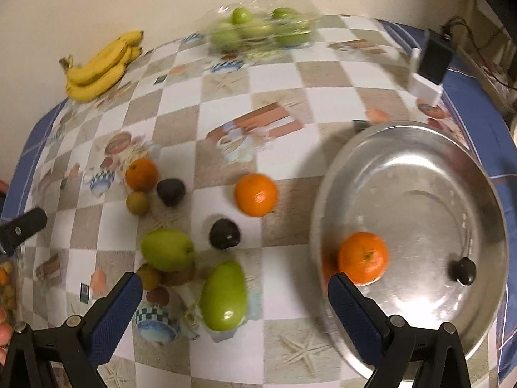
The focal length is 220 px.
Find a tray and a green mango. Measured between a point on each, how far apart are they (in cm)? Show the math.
Tray: at (413, 180), depth ≈ 16.0 cm
Green mango: at (224, 296), depth ≈ 14.9 cm
Offset across the image ≈ 20.5 cm
Depth offset = 16.0 - 14.9 = 1.1 cm
Distance = √(offset across the image² + depth offset²) = √(20.5² + 1.1²) = 20.5 cm
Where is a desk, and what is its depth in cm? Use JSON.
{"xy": [306, 323], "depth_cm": 15.4}
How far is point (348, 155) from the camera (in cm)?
15.5
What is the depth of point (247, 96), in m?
0.24
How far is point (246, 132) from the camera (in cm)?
22.4
